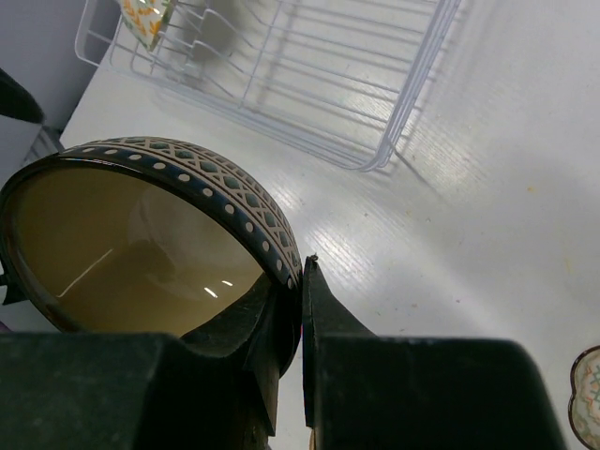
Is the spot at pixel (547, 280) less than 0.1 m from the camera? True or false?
False
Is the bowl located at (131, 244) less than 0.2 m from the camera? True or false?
True
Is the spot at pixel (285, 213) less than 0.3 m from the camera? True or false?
False
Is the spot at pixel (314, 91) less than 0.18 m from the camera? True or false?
False
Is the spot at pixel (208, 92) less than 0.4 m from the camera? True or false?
False
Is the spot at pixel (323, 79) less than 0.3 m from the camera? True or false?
False
